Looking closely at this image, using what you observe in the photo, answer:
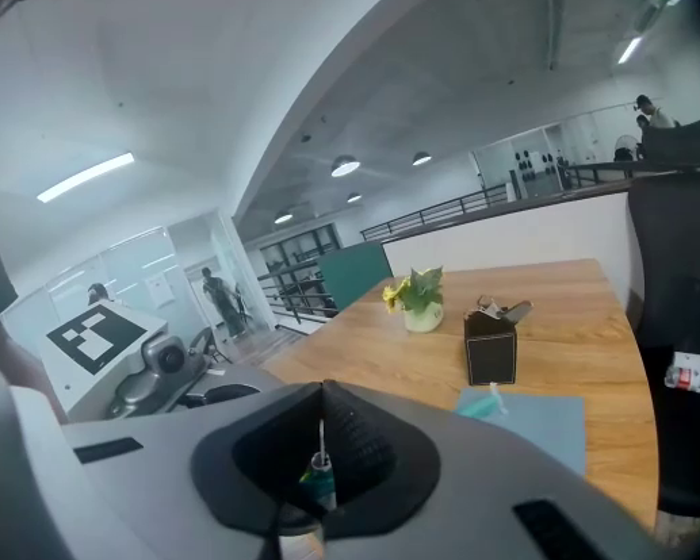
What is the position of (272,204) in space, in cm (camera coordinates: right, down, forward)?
(-179.0, -178.8, 442.7)

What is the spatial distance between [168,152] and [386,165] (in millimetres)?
4690

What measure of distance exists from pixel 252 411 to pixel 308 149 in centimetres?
431.7

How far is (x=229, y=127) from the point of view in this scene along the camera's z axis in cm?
192.4

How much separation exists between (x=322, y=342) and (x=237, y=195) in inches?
107.06

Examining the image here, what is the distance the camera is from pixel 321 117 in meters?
2.780

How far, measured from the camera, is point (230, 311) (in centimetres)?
333.6

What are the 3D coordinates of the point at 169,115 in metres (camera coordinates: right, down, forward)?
(-1.905, -1.838, 1.350)

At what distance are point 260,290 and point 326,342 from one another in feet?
9.168

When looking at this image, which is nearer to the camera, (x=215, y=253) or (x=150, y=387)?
(x=150, y=387)

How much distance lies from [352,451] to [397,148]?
5.521 meters

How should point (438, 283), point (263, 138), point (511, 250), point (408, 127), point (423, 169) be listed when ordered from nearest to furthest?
point (438, 283)
point (511, 250)
point (263, 138)
point (408, 127)
point (423, 169)

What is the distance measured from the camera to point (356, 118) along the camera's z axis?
3117 millimetres

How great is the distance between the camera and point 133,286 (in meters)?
1.964

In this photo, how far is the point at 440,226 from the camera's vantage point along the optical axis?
2.948 feet

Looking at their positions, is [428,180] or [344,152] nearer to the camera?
[344,152]

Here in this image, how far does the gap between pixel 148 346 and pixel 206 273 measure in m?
3.848

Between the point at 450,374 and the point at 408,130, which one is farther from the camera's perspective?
the point at 408,130

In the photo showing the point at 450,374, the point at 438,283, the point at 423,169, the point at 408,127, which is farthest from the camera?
the point at 423,169

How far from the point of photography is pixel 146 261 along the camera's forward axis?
6.946 feet

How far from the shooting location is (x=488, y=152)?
4.307m

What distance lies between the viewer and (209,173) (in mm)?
2682

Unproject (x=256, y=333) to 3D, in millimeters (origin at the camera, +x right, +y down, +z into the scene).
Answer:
(-1665, 975, 3372)
